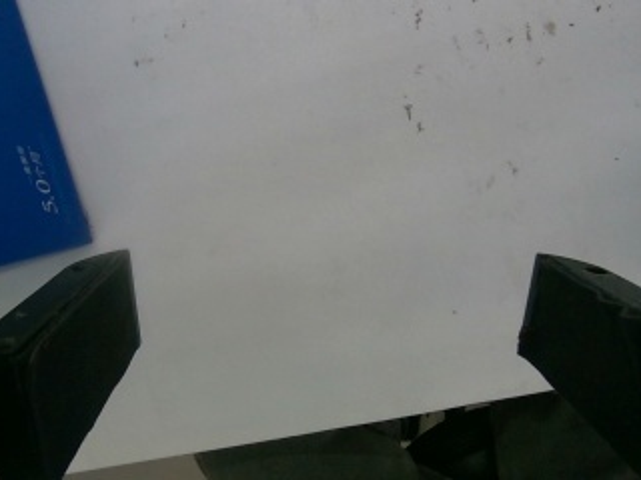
(1) Is point (461, 401) out past 10 cm from the camera?
Solution: yes
(2) Roughly how far is point (461, 401) from point (457, 317) in the actual scene, in cm? Round it.
Solution: 5 cm
(3) What distance separates point (319, 363) from the camera, in cm? Round it.
Solution: 24 cm
